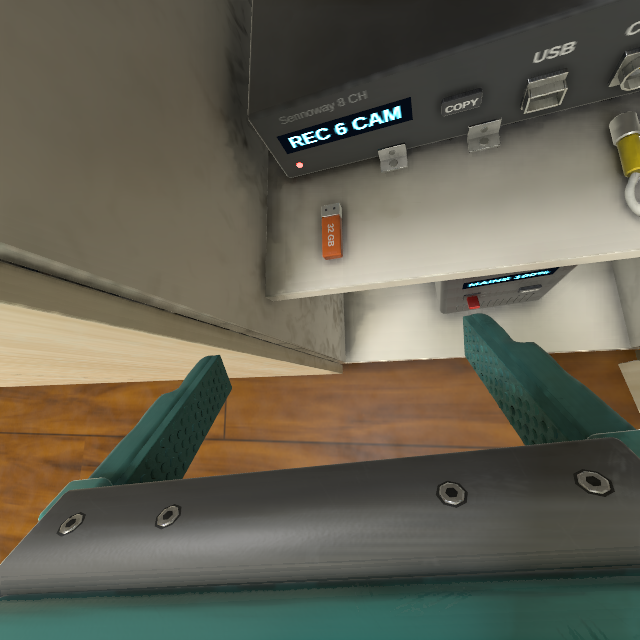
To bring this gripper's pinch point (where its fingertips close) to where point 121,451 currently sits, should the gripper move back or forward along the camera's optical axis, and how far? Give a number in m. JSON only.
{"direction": "back", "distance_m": 0.050}

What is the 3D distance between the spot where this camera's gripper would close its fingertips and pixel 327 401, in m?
0.557

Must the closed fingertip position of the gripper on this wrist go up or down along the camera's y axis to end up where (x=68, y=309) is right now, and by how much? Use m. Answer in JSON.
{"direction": "up", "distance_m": 0.021}

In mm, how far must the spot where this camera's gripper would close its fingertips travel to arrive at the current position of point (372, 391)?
533

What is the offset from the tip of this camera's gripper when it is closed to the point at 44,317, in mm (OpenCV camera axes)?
(-139, -17, 2)

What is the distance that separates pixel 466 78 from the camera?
0.228 meters

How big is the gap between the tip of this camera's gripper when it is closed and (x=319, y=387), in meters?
0.562

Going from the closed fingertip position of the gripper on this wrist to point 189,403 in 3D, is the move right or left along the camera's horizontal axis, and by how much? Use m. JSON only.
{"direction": "left", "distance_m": 0.059}

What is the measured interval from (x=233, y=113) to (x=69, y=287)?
8.82 inches

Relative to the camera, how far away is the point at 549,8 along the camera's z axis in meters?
0.194

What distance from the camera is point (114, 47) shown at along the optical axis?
0.589 feet

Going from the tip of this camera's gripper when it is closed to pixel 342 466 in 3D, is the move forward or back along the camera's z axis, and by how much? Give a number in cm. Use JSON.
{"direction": "back", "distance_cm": 8.9}

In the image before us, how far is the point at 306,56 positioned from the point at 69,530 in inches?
12.17

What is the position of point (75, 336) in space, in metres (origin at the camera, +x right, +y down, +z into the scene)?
(-0.151, 0.010, 0.202)

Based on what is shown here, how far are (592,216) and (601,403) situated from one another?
0.228 meters

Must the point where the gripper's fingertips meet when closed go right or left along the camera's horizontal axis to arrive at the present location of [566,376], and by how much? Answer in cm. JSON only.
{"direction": "right", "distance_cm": 6.0}

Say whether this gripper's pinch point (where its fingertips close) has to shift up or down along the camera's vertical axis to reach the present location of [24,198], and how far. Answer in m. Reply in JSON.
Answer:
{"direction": "up", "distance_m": 0.065}

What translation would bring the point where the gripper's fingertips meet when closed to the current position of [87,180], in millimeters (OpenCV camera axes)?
(-121, -84, 6)

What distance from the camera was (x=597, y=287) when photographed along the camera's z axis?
0.488 m

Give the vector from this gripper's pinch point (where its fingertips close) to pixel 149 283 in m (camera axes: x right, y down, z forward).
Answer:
(-0.107, -0.037, 0.036)
